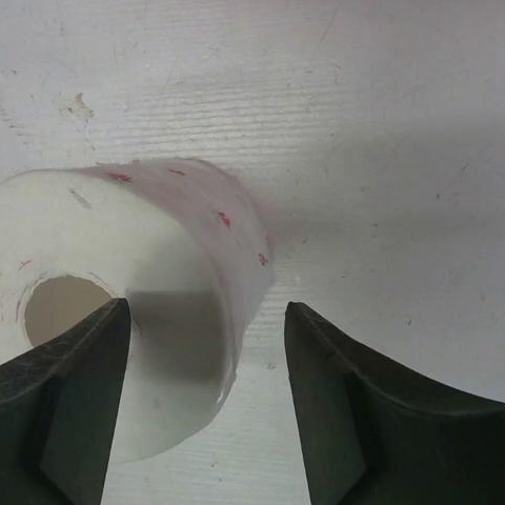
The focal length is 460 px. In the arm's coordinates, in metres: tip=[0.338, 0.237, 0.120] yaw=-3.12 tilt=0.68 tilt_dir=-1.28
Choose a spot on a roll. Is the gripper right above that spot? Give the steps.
Roll: at (141, 231)
Going straight down, the gripper lands at: (205, 307)
Offset right in the image: about -0.020 m
Offset up in the image: about 0.024 m
Image right, in the arm's axes = (cos(yaw), sin(yaw)) = (cos(-3.12), sin(-3.12)) = (-1.000, -0.022)
Image up, in the arm's axes = (-sin(yaw), cos(yaw)) = (0.022, -1.000)
Move = offset right * image right + offset up * image up = -0.020 * (-1.000, -0.022) + 0.024 * (0.022, -1.000) = (0.021, -0.024) m
Target = tip + move = (0.338, 0.237) + (0.021, -0.024) = (0.359, 0.213) m
Length of the move = sqrt(0.021^2 + (-0.024)^2) = 0.032 m
Lined up (within 0.02 m)? 0.032 >= 0.02, so no
